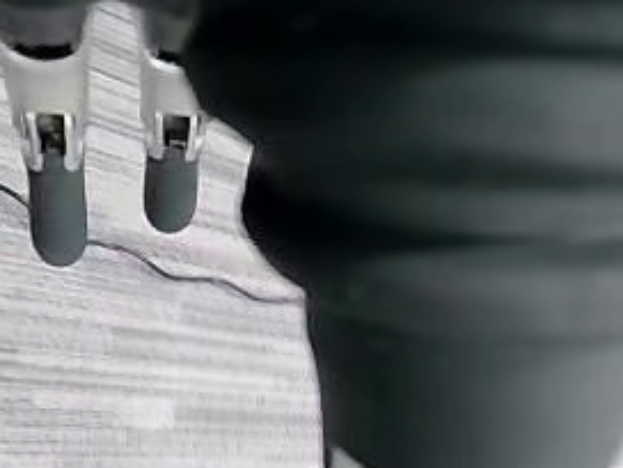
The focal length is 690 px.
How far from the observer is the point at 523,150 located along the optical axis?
2.41 inches

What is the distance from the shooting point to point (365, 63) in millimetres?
60

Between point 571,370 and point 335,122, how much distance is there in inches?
1.29

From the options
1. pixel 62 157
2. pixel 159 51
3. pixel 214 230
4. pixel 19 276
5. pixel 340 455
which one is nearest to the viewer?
pixel 340 455

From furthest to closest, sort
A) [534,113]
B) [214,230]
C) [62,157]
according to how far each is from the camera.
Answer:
[214,230] → [62,157] → [534,113]

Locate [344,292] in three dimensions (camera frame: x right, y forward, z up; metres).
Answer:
(0.003, 0.067, -0.006)

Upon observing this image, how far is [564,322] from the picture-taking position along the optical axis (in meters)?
0.068

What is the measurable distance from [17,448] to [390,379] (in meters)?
0.611

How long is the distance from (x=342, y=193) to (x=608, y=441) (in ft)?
0.137

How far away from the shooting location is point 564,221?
0.066m

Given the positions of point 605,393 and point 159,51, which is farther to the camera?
point 159,51

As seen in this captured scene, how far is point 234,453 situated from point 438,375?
0.740m

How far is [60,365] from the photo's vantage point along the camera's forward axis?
2.080 ft

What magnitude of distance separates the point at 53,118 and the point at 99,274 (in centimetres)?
55.7

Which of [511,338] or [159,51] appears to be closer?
[511,338]

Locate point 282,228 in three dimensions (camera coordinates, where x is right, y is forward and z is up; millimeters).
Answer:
(-3, 71, 1)

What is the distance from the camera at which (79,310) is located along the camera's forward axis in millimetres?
658

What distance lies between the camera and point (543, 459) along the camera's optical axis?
0.244 ft

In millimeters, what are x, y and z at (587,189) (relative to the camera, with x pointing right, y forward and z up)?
(22, 64, 3)

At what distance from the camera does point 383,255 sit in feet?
0.215

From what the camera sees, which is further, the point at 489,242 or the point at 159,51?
the point at 159,51

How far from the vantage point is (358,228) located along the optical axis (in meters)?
0.066
